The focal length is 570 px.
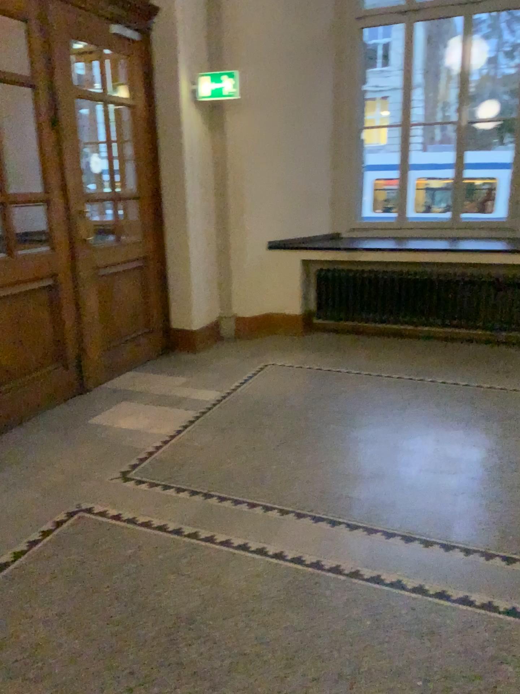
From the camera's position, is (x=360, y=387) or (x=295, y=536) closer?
(x=295, y=536)

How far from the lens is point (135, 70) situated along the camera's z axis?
14.8ft

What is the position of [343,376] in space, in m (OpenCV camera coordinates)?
(0.66, 0.29, 4.46)

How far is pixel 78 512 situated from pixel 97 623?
0.75m

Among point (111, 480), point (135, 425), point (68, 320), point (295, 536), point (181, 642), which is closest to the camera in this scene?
point (181, 642)

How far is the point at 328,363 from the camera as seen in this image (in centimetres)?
477

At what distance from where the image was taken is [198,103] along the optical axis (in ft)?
16.3

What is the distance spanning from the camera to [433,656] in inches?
72.3

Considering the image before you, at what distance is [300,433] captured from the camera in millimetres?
3482

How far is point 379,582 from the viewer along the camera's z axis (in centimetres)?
217

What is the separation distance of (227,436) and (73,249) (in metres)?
1.76

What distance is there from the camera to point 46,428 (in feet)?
11.9

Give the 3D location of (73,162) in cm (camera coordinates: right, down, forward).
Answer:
(-129, -122, 397)

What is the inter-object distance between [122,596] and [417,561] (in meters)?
1.16

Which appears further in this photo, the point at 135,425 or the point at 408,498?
the point at 135,425

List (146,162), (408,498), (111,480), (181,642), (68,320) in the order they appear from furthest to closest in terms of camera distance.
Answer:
(146,162) → (68,320) → (111,480) → (408,498) → (181,642)

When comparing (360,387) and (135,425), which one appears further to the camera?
(360,387)

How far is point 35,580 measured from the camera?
222 centimetres

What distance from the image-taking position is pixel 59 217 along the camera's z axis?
3910 mm

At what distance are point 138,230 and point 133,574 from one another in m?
3.18

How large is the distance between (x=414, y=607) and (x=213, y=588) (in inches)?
29.0

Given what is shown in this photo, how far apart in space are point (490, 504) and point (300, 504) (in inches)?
35.1

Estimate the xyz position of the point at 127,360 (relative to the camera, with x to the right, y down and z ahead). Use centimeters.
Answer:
(-110, 18, 478)
